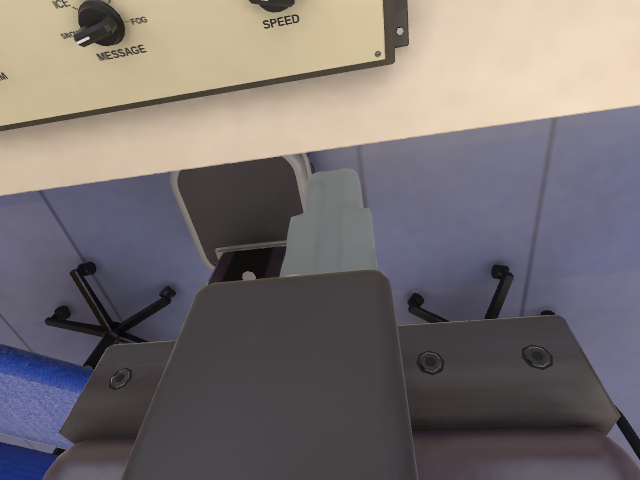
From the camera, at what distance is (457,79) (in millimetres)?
405

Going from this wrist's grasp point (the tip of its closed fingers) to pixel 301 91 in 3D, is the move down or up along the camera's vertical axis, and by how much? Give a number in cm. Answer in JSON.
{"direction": "up", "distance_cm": 15.2}

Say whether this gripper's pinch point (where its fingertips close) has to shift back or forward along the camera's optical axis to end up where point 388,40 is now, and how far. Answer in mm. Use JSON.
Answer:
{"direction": "forward", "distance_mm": 194}

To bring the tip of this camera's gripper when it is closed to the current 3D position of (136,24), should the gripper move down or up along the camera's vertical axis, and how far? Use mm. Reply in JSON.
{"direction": "up", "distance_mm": 178}

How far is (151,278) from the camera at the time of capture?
1.599 metres

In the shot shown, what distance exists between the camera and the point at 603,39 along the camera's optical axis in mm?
376

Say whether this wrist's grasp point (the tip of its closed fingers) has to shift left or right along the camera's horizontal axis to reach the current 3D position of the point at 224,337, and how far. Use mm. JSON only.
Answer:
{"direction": "left", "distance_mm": 20}

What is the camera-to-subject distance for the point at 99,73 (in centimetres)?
37.5

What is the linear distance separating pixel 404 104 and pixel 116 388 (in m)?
0.418

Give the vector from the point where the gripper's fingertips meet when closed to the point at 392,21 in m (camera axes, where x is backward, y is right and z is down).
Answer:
(-0.182, 0.059, -0.182)

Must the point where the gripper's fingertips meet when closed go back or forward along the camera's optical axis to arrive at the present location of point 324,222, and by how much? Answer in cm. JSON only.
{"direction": "back", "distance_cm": 3.5}

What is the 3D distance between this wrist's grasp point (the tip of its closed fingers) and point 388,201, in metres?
1.195

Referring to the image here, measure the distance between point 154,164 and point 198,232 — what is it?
2.260ft

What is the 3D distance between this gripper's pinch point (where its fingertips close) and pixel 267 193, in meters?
0.925

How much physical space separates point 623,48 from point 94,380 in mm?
519

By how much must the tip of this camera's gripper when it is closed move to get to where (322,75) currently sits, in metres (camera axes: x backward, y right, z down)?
(-0.223, -0.005, -0.151)

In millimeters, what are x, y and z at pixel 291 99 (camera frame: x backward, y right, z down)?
(-429, -33, -162)

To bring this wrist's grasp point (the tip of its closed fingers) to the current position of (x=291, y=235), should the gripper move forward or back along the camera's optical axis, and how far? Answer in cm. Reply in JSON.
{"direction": "back", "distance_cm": 3.9}

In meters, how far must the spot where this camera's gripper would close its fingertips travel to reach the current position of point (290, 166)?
0.878

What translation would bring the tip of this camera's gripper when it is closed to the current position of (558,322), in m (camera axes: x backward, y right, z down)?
(0.089, 0.036, 0.033)
